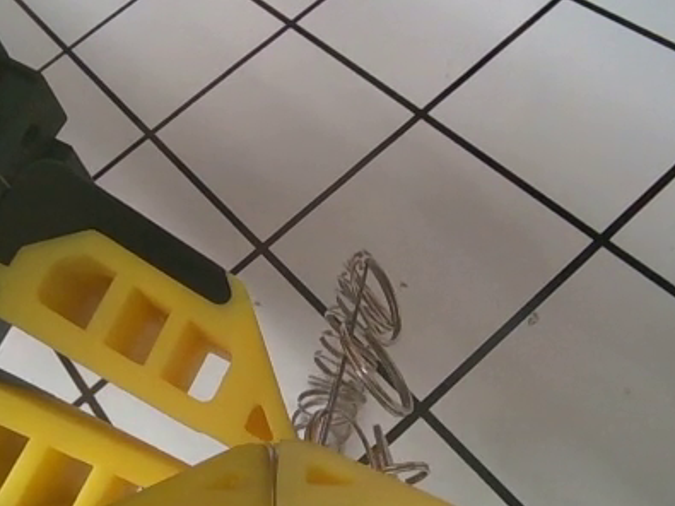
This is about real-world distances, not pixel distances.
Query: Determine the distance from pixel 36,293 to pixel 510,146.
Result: 24.8 cm.
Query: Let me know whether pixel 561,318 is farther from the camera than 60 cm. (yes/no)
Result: No.
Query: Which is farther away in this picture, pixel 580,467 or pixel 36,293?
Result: Pixel 580,467.
